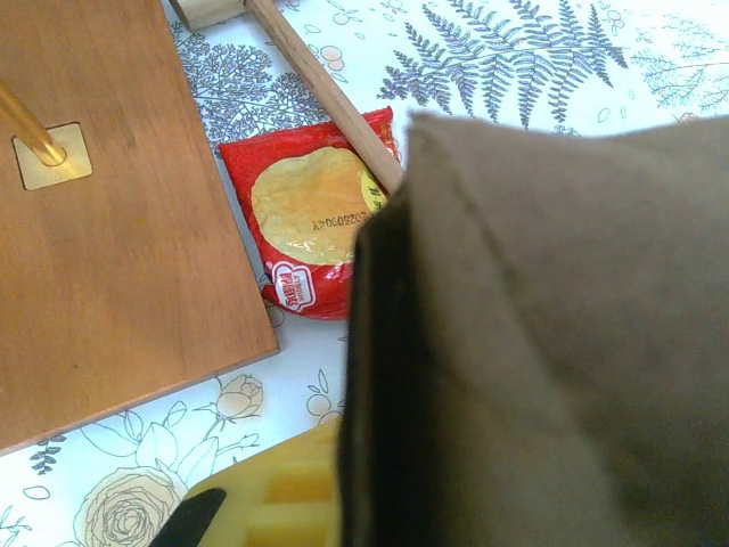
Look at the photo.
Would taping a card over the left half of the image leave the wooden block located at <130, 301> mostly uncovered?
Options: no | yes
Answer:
no
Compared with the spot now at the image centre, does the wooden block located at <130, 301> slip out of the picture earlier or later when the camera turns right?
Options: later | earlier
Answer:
earlier
